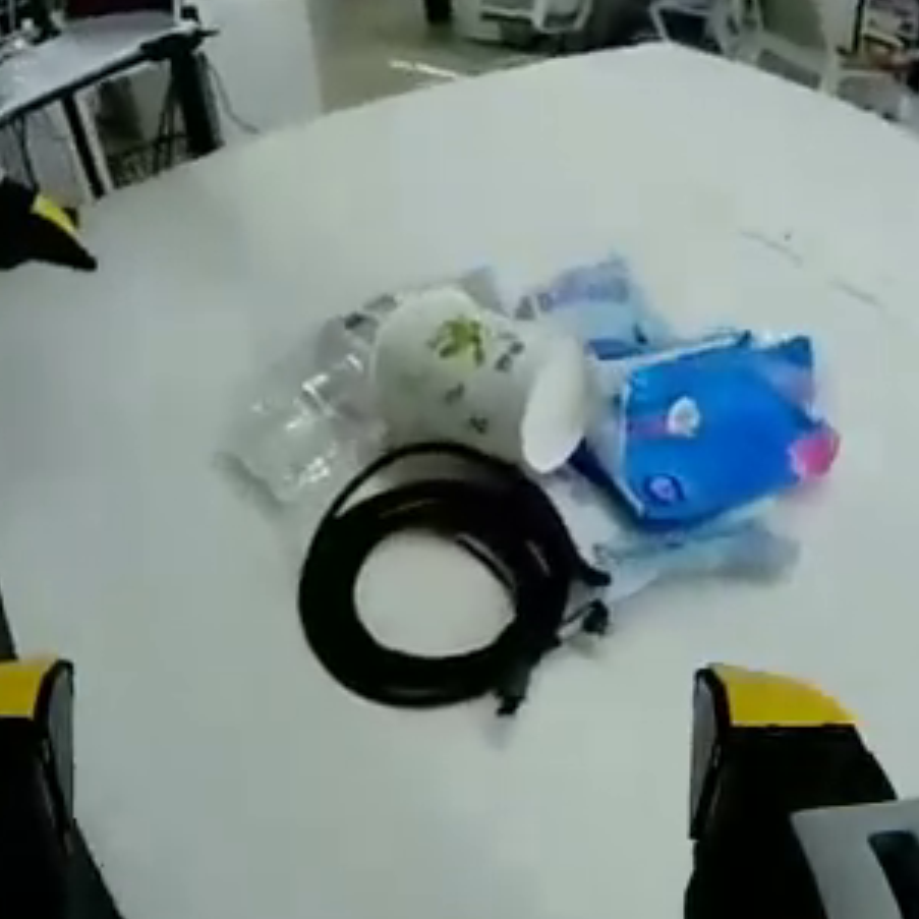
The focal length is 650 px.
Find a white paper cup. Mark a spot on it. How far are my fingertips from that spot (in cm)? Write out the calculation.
Where the fingertips would meet: pixel (428, 652), depth ≈ 12.8 cm
White paper cup: pixel (471, 377), depth ≈ 25.3 cm
Forward = object depth - fingertip depth = 25.3 - 12.8 = 12.5 cm
Right of the fingertips ≈ 2.7 cm
Down from the fingertips ≈ -6.0 cm
Distance = √(forward² + right² + down²) = √(12.5² + 2.7² + (-6.0)²) = 14.1 cm
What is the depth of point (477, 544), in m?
0.274
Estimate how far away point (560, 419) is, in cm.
25.7
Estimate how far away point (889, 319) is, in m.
0.360
